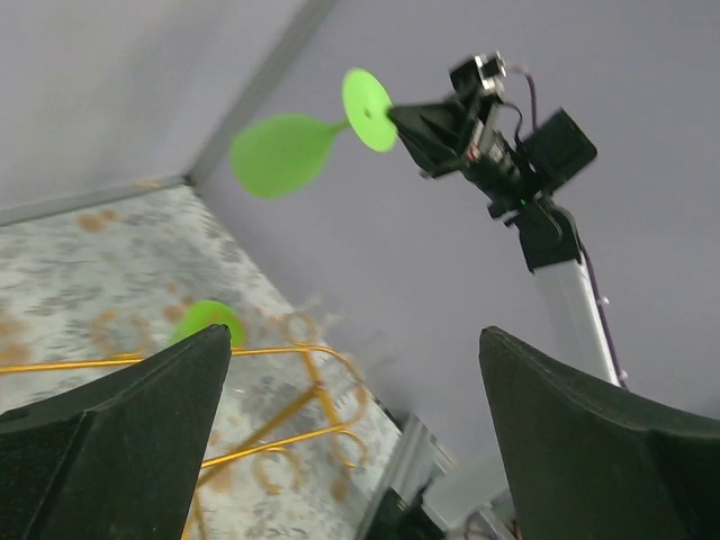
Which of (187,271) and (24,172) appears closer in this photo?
(24,172)

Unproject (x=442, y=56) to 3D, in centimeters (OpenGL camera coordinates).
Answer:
(13.4, 36.8, -73.0)

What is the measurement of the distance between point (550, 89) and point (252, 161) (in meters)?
0.50

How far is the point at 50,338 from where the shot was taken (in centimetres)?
56.9

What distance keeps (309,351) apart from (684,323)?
670 millimetres

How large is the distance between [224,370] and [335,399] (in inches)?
29.71

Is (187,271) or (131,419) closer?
(131,419)

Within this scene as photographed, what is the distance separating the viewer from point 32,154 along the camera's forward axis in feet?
1.93

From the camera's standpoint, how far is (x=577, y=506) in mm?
82

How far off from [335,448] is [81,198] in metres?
0.62

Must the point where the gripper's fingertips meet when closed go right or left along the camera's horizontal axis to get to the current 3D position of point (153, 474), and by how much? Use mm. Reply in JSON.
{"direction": "left", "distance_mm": 42}

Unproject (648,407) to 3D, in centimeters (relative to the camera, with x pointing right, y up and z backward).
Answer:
(5.2, -2.4, -7.9)

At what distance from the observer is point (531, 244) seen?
1.607 ft

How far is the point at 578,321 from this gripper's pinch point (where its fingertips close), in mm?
426

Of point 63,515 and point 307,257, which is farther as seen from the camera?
point 307,257

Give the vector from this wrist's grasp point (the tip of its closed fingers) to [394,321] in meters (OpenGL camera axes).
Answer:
(0.071, -0.078, -0.789)

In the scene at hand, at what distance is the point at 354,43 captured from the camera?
0.77 m

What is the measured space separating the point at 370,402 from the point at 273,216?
0.45m

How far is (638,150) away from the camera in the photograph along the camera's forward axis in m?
0.68

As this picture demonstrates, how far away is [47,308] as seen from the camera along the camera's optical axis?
0.59m

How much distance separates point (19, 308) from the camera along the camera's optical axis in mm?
564

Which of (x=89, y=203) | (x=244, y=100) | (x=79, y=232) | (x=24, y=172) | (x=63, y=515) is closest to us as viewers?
(x=63, y=515)

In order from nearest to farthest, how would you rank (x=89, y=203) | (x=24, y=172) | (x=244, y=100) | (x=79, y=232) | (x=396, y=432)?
(x=24, y=172) < (x=79, y=232) < (x=89, y=203) < (x=244, y=100) < (x=396, y=432)

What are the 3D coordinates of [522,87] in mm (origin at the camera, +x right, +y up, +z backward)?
(258, 305, -702)

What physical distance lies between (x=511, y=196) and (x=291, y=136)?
0.836ft

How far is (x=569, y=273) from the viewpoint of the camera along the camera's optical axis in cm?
48.6

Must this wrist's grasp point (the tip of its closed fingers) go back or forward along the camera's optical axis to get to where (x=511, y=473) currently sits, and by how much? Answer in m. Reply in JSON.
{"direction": "back", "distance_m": 0.031}
